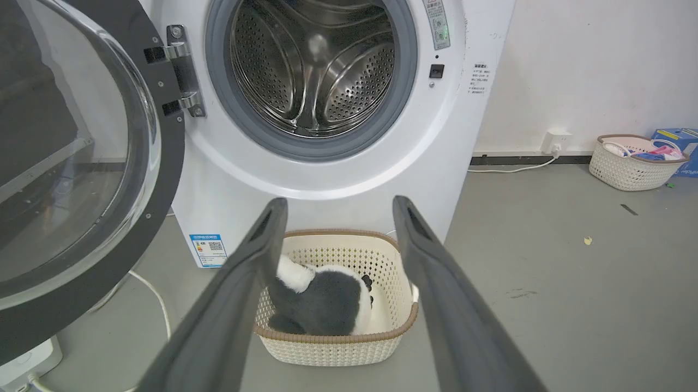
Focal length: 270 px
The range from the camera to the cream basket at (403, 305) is 48.6 cm.
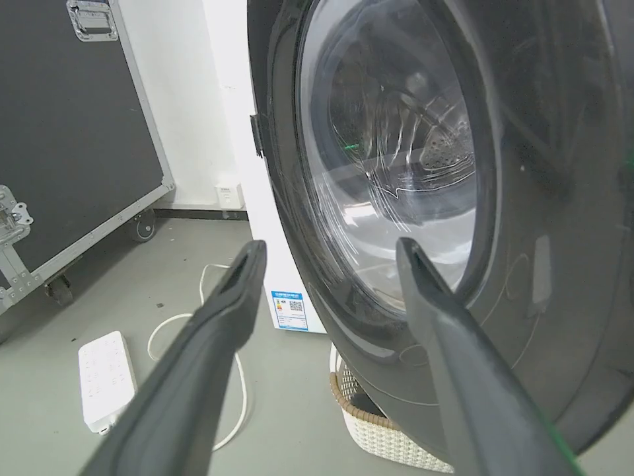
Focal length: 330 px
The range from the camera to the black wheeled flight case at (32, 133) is 78.6 cm.
